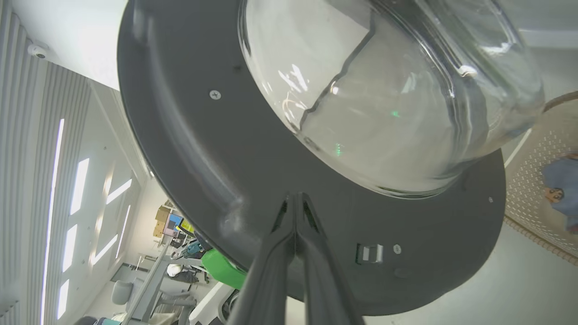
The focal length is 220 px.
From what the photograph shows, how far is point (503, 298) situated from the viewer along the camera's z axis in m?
0.391

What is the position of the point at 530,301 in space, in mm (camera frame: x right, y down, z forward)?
(414, 237, 354)

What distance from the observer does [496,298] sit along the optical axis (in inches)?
15.77

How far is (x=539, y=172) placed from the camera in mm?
365

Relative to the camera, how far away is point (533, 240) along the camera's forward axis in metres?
0.383

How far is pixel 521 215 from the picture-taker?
412mm

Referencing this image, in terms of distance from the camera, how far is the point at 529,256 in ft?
1.249

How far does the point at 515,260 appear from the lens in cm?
39.7

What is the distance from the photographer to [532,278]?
365mm

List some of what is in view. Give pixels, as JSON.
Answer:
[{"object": "small latch", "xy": [370, 254]}]
